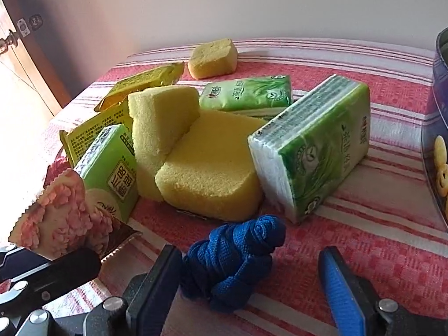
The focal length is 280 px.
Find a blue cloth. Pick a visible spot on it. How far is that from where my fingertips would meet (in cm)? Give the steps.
Where the fingertips would meet: at (252, 253), depth ~ 12.9 cm
Blue cloth: at (222, 267), depth ~ 11.5 cm
Forward = object depth - fingertip depth = 11.5 - 12.9 = -1.4 cm
Right of the fingertips ~ -1.3 cm
Down from the fingertips ~ 0.3 cm
Total distance = sqrt(forward**2 + right**2 + down**2) = sqrt((-1.4)**2 + (-1.3)**2 + 0.3**2) = 1.9 cm
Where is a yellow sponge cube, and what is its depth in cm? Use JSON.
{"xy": [207, 176], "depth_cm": 14.7}
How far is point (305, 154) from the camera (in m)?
0.121
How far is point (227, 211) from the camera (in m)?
0.144
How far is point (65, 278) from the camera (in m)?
0.116
